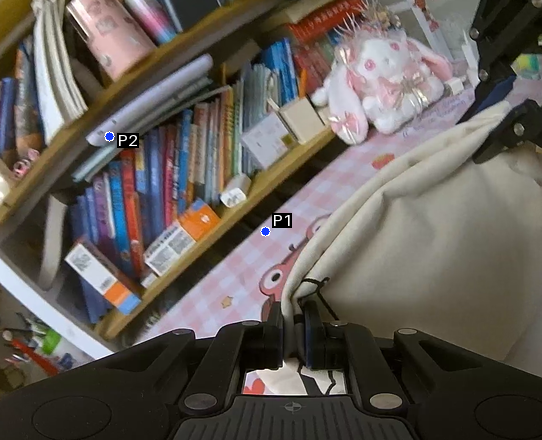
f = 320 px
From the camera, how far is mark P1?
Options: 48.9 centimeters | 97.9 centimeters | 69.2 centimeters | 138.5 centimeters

48.9 centimeters

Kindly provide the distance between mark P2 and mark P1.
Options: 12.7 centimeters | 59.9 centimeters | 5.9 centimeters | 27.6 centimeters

27.6 centimeters

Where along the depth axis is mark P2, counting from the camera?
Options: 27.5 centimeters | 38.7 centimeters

38.7 centimeters

